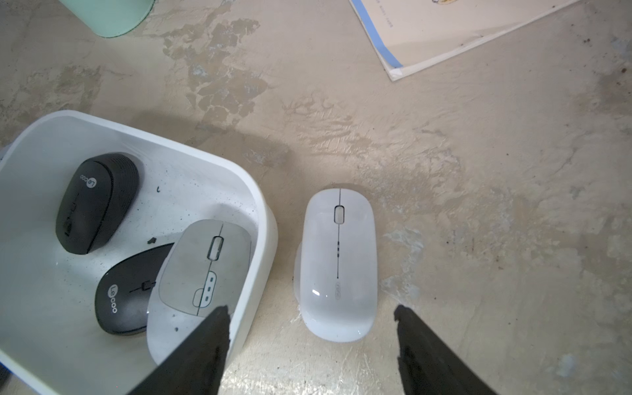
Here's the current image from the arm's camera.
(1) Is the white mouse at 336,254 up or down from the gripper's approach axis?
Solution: It's down.
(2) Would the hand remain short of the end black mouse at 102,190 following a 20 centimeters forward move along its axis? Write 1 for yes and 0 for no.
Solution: 0
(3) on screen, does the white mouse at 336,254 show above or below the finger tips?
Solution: The white mouse at 336,254 appears above the finger tips in the frame.
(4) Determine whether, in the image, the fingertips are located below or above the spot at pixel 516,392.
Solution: In the image, the fingertips are above the spot at pixel 516,392.
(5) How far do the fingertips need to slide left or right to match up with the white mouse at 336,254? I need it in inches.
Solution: Best guess: 0.7 inches to the right.
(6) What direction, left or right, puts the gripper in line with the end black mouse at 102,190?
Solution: The answer is left.
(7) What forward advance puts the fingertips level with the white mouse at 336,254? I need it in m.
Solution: That'd be 0.066 meters.
